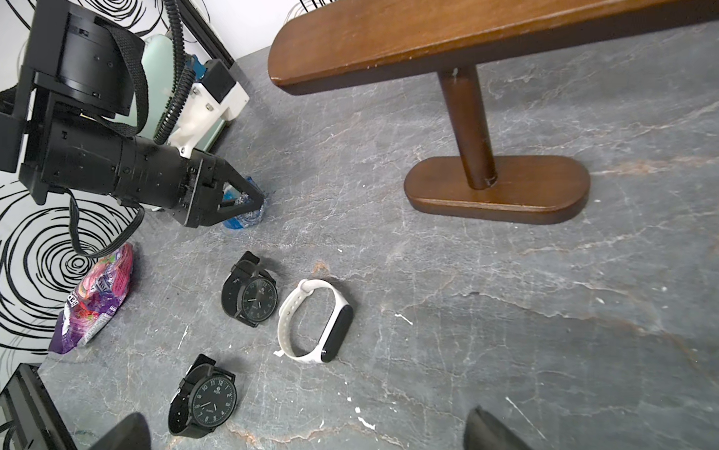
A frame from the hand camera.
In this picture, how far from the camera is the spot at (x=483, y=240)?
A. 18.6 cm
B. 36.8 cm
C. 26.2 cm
C.
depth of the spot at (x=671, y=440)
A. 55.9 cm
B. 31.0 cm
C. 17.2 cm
C.
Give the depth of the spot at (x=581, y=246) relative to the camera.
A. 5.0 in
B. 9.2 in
B.
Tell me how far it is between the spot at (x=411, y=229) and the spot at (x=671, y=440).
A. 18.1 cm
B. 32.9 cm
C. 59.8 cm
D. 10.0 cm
A.
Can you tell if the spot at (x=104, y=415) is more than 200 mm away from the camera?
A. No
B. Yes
B.
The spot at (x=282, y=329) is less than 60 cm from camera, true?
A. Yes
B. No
A.
